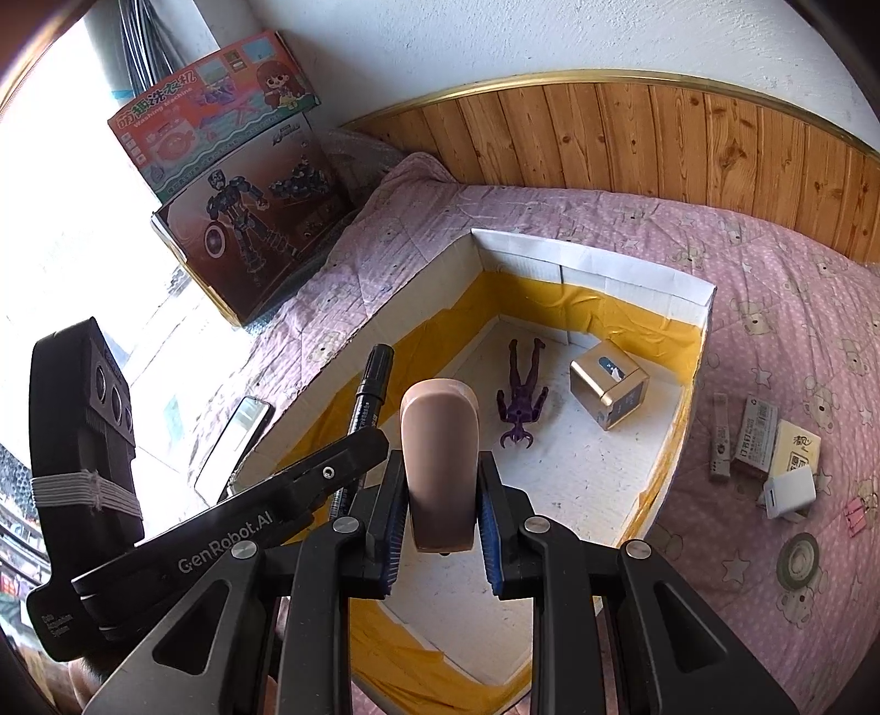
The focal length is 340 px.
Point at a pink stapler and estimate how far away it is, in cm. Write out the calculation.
Position in the image: (439, 440)
Endpoints: (405, 469), (478, 465)
Size in the image = sqrt((478 - 405)^2 + (469 - 465)^2) = 73 px
Physical size ≈ 2.2 cm
Distance = focal length * physical size / size in the image = 340 * 2.2 / 73 = 10.2 cm
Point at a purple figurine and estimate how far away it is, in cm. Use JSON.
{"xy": [520, 396], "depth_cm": 30.2}
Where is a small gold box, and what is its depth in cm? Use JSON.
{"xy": [608, 385], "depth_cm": 23.5}
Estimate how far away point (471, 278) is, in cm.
32.0
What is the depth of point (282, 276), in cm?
69.7
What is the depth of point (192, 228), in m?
0.484
